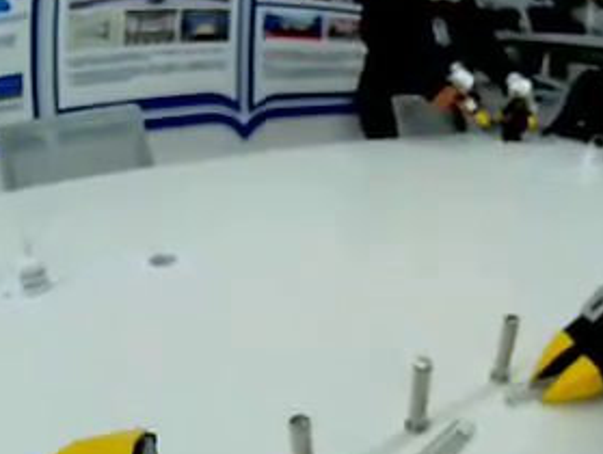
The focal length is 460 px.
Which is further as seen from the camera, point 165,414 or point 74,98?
point 74,98

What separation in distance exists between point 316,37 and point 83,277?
226.9 cm

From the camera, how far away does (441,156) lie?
1204mm

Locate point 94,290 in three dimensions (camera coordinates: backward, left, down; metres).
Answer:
(-0.493, 0.245, 0.073)

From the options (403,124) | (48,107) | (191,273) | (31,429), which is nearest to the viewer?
(31,429)

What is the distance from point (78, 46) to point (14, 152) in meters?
1.174

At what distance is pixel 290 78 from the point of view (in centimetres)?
246.5

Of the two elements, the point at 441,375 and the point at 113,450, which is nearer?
the point at 113,450

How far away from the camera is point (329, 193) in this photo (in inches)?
33.39

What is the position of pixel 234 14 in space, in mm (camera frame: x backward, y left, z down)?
(-2184, 381, -1091)

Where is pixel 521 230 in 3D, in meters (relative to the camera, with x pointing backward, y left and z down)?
(-0.648, -0.338, 0.006)

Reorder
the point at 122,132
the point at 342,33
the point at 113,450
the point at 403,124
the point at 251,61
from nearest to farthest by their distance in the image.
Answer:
the point at 113,450 < the point at 122,132 < the point at 403,124 < the point at 251,61 < the point at 342,33

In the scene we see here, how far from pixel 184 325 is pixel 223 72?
206.0cm

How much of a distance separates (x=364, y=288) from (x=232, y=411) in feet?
0.740

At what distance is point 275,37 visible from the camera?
2.339m

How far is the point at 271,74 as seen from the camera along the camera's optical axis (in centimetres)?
240.0

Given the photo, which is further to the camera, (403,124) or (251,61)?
(251,61)

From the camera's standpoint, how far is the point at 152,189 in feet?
2.966

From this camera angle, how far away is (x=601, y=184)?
920 mm

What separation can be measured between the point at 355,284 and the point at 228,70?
79.85 inches

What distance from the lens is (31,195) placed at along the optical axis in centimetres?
89.9

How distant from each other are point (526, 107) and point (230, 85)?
1494 mm

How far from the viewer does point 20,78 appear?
1.747m
